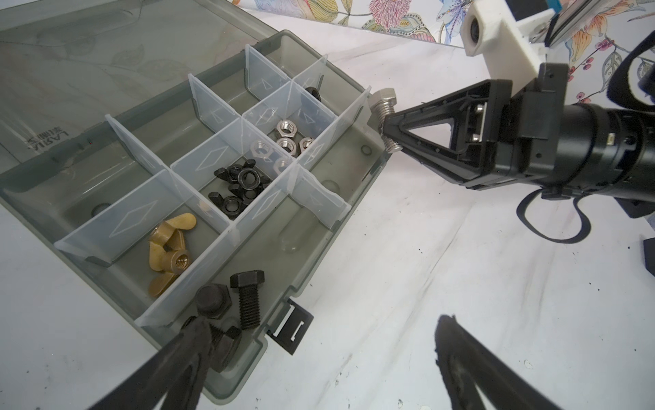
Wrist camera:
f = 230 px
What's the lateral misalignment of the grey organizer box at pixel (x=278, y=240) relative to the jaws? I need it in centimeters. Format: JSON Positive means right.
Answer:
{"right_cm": -4.3}
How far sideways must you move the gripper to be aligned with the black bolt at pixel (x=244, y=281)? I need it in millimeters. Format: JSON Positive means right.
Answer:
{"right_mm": -61}
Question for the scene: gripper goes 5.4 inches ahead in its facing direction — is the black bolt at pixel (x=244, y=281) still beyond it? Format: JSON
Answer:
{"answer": false}
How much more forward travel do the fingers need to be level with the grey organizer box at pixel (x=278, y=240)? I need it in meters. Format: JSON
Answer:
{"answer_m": 0.125}
